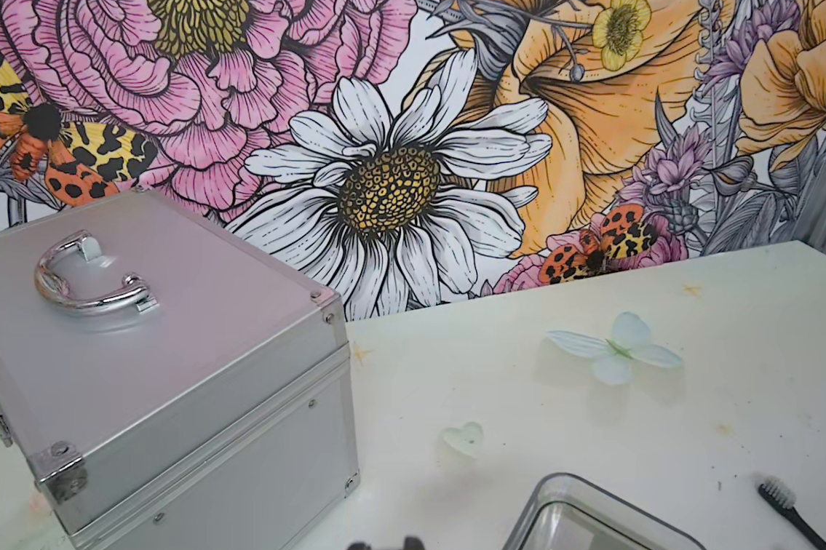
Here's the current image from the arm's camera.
(1) The silver case located at column 176, row 413: how long (metres)? No need to be exact.
Solution: 0.28
